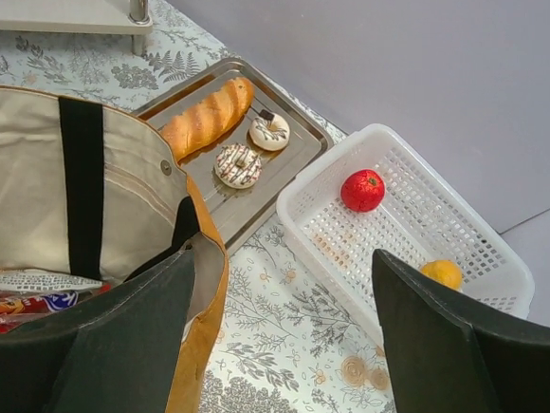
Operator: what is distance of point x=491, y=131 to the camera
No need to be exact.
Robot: 0.59 m from the camera.
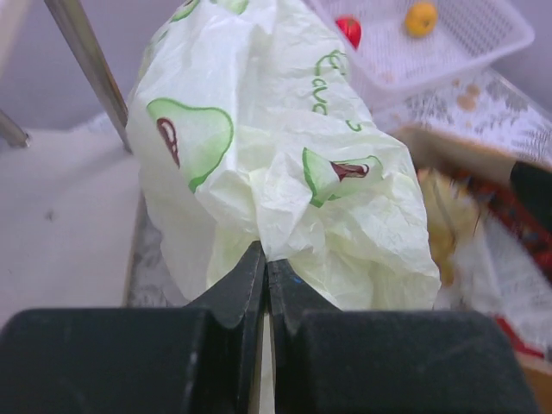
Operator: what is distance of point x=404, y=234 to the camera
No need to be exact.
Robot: 0.17 m from the camera.
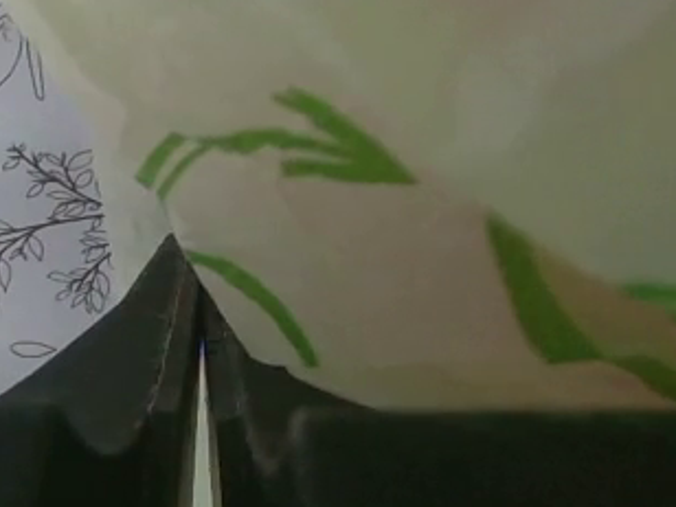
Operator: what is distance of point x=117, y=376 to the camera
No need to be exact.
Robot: 0.08 m from the camera.
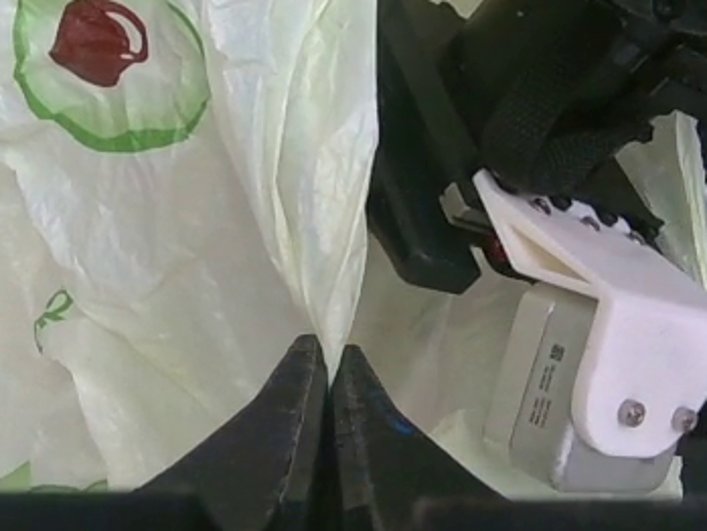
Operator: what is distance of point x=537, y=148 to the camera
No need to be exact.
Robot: 0.19 m from the camera.
